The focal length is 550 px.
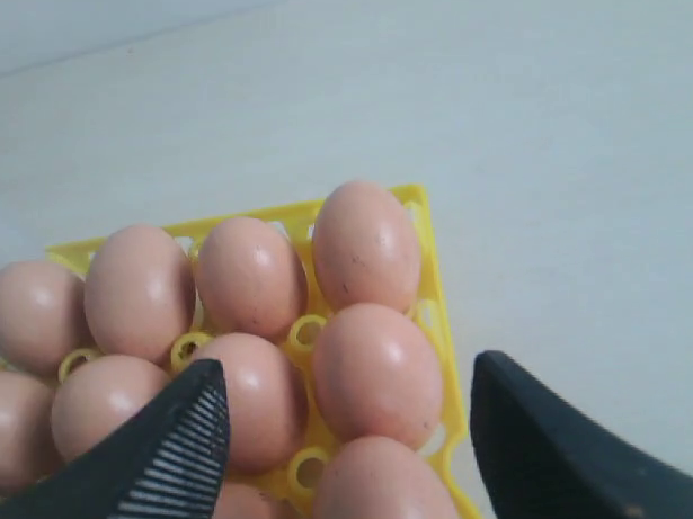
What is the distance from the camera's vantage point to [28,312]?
8.25 inches

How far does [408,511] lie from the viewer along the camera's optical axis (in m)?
0.140

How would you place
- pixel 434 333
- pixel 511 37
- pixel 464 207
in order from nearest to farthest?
1. pixel 434 333
2. pixel 464 207
3. pixel 511 37

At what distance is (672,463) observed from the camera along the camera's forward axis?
0.202 metres

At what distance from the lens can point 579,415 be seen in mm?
90

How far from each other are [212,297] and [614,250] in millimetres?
175

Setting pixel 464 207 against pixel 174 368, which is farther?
pixel 464 207

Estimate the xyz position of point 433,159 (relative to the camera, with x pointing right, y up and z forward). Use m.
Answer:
(0.047, 0.055, 0.301)

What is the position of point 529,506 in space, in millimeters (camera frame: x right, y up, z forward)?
(29, -40, 92)

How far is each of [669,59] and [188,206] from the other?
27.8 centimetres

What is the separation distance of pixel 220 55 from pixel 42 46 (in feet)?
0.544

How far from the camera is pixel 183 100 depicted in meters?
0.378

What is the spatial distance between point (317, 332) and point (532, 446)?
4.79 inches

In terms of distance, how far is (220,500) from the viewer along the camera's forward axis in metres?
0.162

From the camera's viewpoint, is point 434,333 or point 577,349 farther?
point 577,349

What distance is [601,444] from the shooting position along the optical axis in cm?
8.1

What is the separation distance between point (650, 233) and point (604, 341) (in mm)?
58

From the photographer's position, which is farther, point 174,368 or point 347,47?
point 347,47

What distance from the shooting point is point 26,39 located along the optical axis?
1.451 ft

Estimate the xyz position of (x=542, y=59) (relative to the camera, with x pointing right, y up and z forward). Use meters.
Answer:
(0.114, 0.117, 0.323)

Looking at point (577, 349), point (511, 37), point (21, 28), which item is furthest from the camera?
point (21, 28)

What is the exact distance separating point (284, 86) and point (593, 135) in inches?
7.51

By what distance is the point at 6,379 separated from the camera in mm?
195
